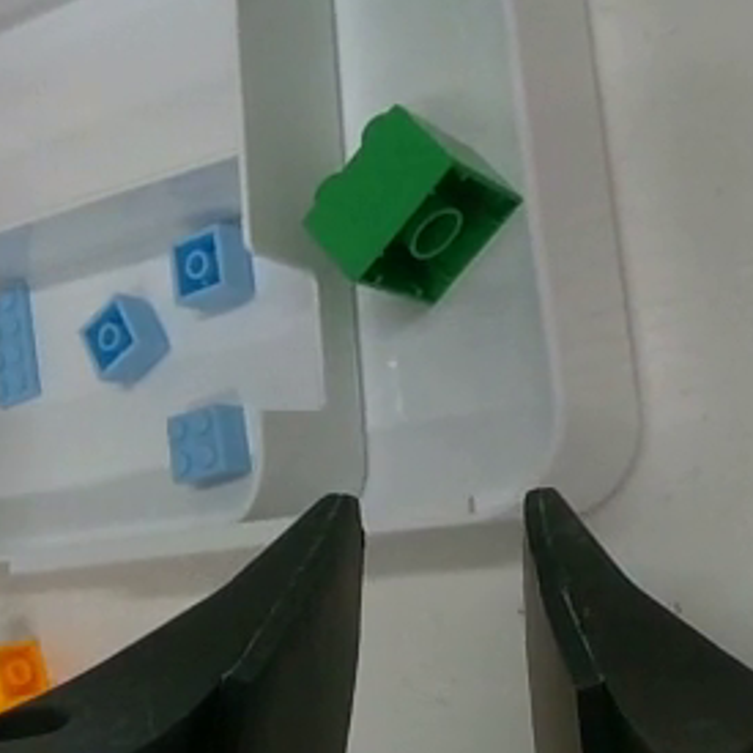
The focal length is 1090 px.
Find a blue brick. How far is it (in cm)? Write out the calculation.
Pixel: (209, 436)
Endpoints: (202, 410), (215, 482)
Size in the image = sqrt((215 - 202)**2 + (482 - 410)**2) = 73 px
Real size ~ 1.7 cm
Depth = focal length * real size / size in the image = 1090 * 1.7 / 73 = 25.4 cm
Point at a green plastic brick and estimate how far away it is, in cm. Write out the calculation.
Pixel: (409, 214)
Endpoints: (351, 277), (460, 147)
Size in the image = sqrt((460 - 351)**2 + (277 - 147)**2) = 170 px
Real size ~ 3.3 cm
Depth = focal length * real size / size in the image = 1090 * 3.3 / 170 = 21.2 cm
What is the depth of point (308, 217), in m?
0.219
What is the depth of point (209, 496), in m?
0.262
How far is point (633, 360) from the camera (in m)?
0.219
